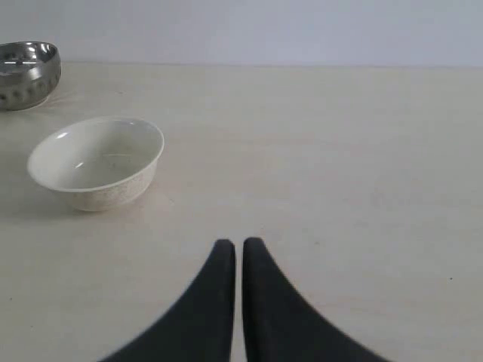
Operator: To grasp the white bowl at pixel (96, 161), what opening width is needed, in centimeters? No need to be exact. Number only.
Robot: 12
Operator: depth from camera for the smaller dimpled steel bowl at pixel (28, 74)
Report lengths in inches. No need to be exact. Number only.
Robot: 20
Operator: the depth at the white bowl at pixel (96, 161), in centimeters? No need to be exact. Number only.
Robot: 43
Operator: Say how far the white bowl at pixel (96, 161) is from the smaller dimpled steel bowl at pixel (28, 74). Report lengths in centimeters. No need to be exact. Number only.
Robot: 19
